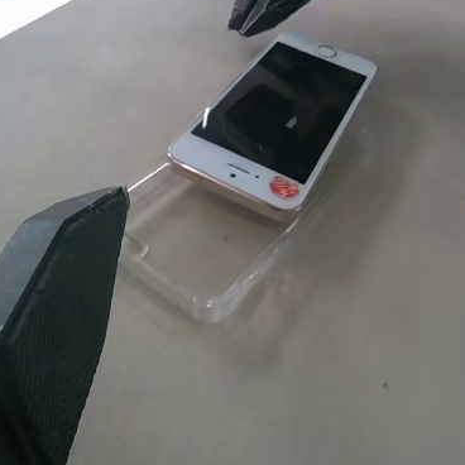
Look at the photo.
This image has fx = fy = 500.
A grasp on the white smartphone at (262, 144) requires a jaw opening of about 6 centimetres.
